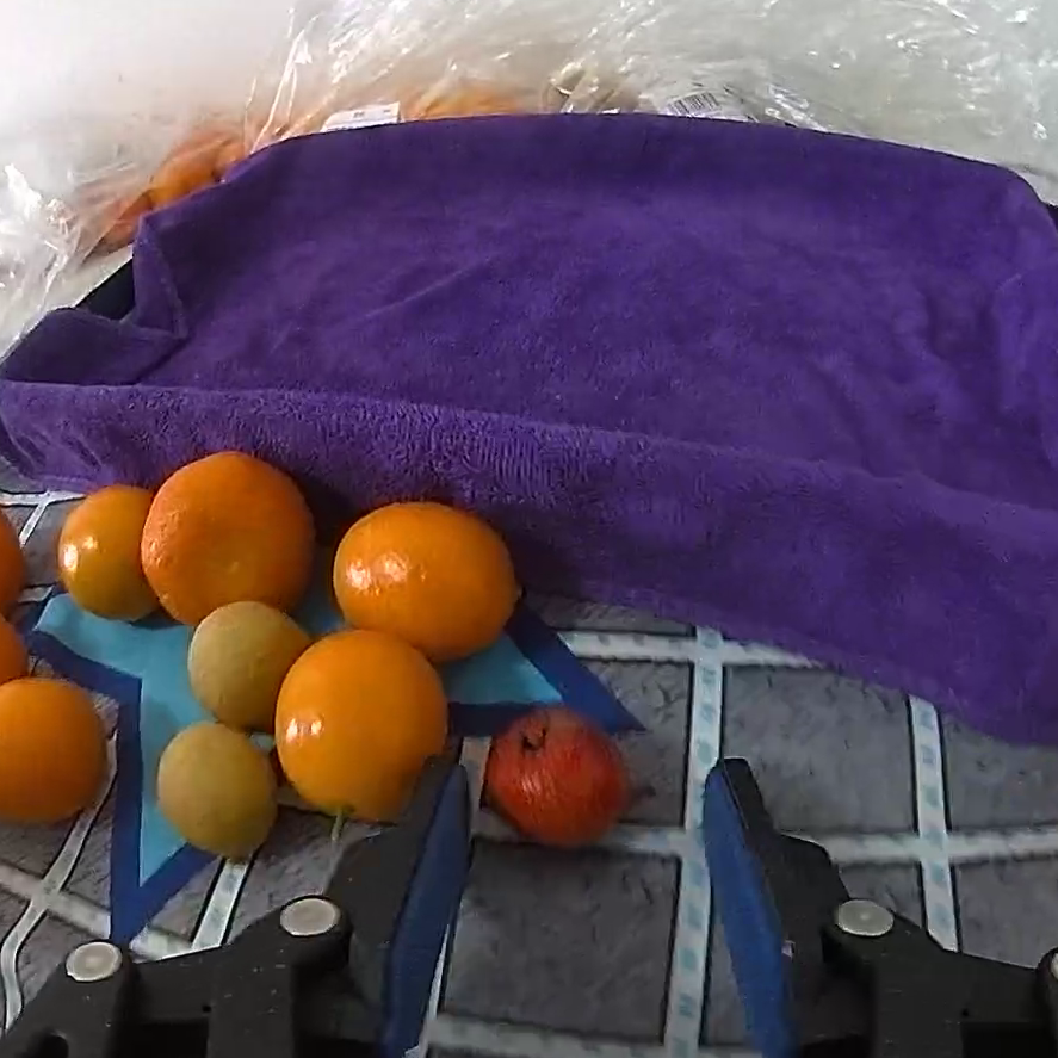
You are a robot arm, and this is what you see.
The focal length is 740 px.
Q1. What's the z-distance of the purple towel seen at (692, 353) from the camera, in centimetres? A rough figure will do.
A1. Roughly 19 centimetres from the viewpoint.

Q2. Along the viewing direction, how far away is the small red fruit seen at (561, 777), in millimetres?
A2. Somewhere near 113 millimetres.

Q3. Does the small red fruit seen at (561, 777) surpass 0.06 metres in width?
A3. no

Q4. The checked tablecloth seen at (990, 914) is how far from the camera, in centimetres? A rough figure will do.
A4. I'd estimate 10 centimetres.

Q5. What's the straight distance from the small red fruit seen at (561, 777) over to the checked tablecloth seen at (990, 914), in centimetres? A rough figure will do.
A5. Around 8 centimetres, point to point.

